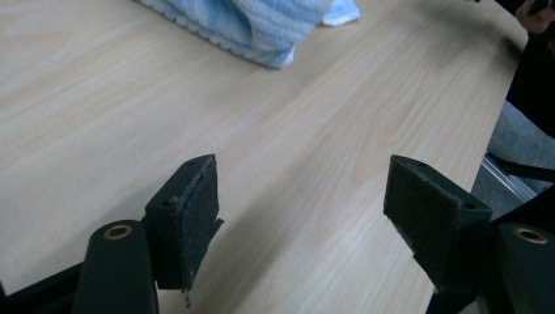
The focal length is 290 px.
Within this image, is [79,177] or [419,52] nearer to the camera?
[79,177]

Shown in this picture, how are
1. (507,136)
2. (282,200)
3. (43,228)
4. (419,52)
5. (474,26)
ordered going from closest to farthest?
(43,228)
(282,200)
(419,52)
(474,26)
(507,136)

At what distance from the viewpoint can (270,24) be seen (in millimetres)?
143

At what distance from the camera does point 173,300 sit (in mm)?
116

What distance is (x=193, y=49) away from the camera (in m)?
0.173

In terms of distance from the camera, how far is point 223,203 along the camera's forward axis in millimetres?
139

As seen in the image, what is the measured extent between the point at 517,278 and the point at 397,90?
18.8cm

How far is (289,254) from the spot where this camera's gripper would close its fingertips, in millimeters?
48

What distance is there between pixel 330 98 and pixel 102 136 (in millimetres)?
136

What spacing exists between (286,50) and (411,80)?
119 mm

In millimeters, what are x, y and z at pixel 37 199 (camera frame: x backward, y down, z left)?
(-115, 17, 98)

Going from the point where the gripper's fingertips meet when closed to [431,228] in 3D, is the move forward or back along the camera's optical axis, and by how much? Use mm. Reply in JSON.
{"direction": "back", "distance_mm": 37}

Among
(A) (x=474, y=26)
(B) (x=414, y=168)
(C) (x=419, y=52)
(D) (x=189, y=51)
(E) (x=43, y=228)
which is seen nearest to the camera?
(B) (x=414, y=168)

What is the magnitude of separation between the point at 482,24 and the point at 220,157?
1.132ft

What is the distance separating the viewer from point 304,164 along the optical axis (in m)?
0.164

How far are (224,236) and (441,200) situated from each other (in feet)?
0.307

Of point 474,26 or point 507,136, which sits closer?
point 474,26

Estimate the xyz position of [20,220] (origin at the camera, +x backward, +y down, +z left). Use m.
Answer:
(-0.111, 0.025, 0.101)

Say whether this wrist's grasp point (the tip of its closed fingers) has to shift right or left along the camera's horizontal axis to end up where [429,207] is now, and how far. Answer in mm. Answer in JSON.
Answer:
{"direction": "right", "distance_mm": 32}

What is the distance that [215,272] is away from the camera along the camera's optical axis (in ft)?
0.411

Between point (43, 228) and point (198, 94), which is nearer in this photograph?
point (43, 228)

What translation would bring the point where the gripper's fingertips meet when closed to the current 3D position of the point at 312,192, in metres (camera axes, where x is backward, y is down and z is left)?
(-0.044, 0.012, -0.009)

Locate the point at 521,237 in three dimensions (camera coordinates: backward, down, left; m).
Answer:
(-0.062, 0.018, -0.054)

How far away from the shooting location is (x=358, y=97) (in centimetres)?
20.2

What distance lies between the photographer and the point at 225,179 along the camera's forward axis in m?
0.145

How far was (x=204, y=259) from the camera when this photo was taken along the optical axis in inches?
4.95
